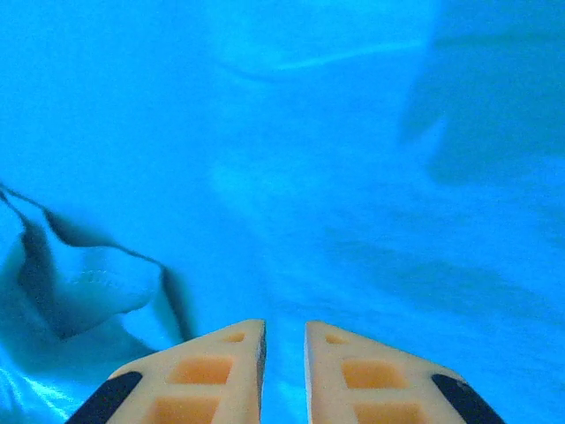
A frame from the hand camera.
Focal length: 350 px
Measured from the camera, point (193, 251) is 120 millimeters away.
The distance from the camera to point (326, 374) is 64 millimeters.
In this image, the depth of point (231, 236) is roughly 113 millimeters.
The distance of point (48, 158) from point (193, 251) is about 71 millimeters.
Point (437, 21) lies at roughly 81 millimeters from the camera.
